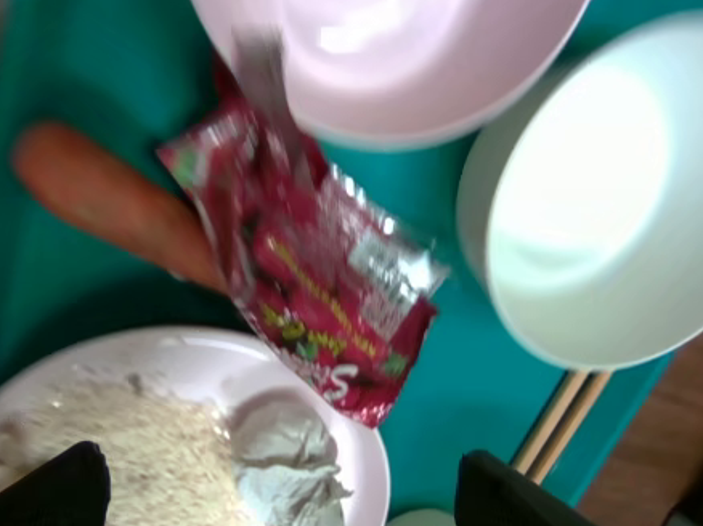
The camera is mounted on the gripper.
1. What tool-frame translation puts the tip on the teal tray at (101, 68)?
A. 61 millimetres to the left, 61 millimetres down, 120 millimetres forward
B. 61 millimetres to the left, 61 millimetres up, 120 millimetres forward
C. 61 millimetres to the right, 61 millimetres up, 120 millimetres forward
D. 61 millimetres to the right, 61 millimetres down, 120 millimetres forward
B
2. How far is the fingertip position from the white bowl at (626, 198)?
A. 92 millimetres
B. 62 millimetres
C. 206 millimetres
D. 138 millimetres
C
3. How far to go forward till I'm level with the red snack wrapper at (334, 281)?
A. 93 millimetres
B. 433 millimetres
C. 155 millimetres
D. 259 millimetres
A
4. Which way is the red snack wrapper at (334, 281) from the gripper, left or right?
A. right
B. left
A
